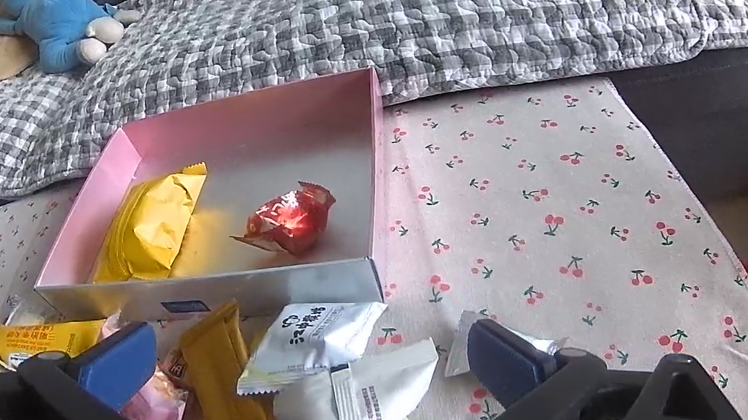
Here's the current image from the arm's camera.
If the arm drove the camera straight at either of the yellow packet @ x=144, y=237 or the blue plush toy at the same speed, which would leave less time to stop before impact?
the yellow packet

From the viewpoint of someone facing the lens, which side is the red packet @ x=288, y=222 on when compared to the blue plush toy, right or left?
left

Would a gripper moving from the blue plush toy to the red packet @ x=288, y=222 need to go leftward in the frame?
no

If a portrait-mode effect kept the foreground crisp and blurred the background, which of the red packet @ x=288, y=222 or the blue plush toy would end up sharper?
the red packet

Rejecting the object shown higher in the frame, which of the yellow packet @ x=144, y=237 or the blue plush toy would be chosen?
the yellow packet

If fog creeps into the image from the bottom edge, which of the red packet @ x=288, y=222 or the blue plush toy is swallowed first?
the red packet

